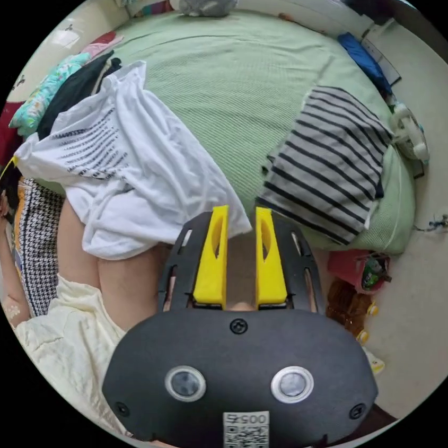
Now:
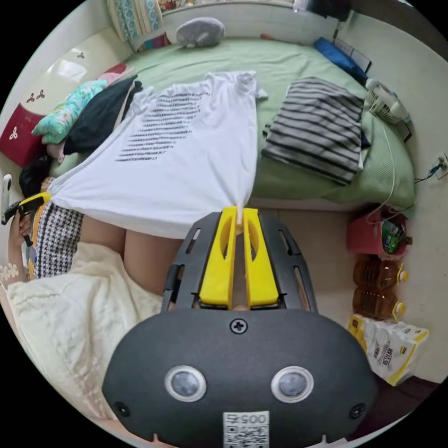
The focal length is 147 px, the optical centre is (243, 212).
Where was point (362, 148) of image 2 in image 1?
[373, 201]
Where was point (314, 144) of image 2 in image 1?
[323, 198]
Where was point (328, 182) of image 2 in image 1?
[325, 239]
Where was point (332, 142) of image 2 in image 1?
[345, 196]
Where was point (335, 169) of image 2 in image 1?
[338, 228]
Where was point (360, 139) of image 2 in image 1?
[376, 189]
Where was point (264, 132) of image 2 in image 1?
[264, 169]
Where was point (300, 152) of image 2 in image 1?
[303, 206]
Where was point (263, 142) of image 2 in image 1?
[260, 185]
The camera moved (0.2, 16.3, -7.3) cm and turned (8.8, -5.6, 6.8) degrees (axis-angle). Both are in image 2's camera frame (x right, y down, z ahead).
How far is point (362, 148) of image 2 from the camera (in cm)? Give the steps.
Same point in image 1: (373, 201)
Lens distortion: too large to triangulate
Depth by eye ≈ 34.0 cm
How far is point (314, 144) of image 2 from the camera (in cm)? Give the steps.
Same point in image 1: (323, 198)
Lens distortion: too large to triangulate
Depth by eye ≈ 32.6 cm
